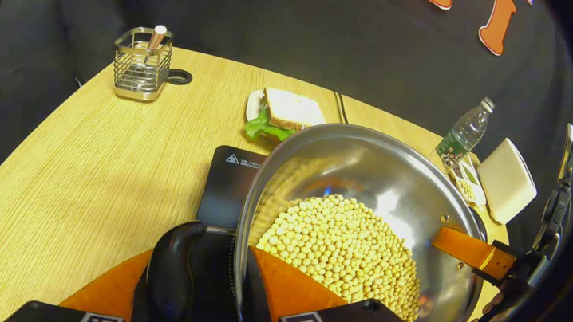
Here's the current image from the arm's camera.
Of the plate at 254,108 and the black induction cooktop at 240,174, the more distant from the viewpoint is the plate.
Of the black side handle at 171,283 and the spot at pixel 339,187, the more distant from the viewpoint is the spot at pixel 339,187.
Of the spot at pixel 358,121 and the steel pot at 352,171, the more distant from the viewpoint is the spot at pixel 358,121.
Of the spot at pixel 345,207 and the spot at pixel 317,56, the more distant from the viewpoint is the spot at pixel 317,56.
Of the spot at pixel 305,66 and the spot at pixel 167,193, the more distant from the viewpoint is the spot at pixel 305,66.
A string stretched from the steel pot at 352,171 to the black side handle at 171,283 would measure 8.2 inches.
